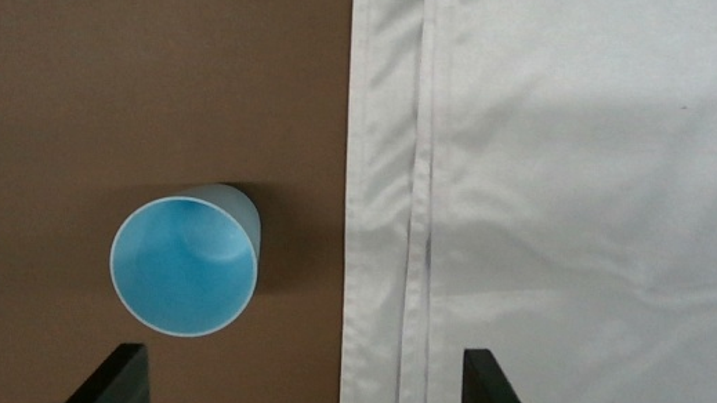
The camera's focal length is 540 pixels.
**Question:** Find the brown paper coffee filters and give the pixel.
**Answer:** not visible

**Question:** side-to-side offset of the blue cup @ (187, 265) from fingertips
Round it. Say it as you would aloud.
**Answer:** left: nine centimetres

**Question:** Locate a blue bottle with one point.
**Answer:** blue bottle not visible

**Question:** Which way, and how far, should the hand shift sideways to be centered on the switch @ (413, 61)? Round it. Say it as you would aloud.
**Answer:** switch not visible

